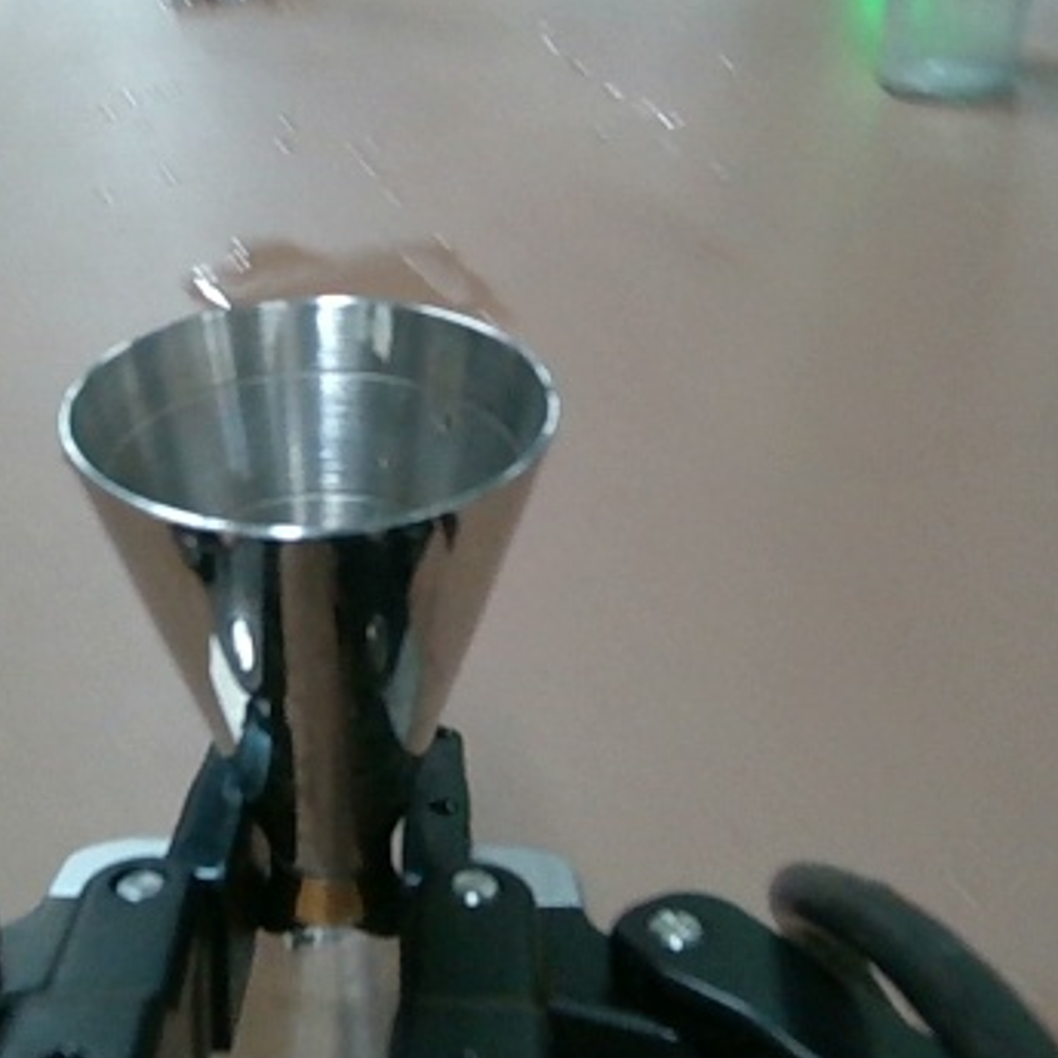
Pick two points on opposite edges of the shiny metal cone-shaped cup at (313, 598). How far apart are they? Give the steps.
True span ~ 3.5 cm
Opposite edges: (106, 528), (462, 650)
Apparent span = sqrt((462 - 106)**2 + (650 - 528)**2) = 376 px
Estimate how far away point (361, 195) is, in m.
0.63
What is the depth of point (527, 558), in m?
0.37
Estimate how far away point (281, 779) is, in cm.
11.4
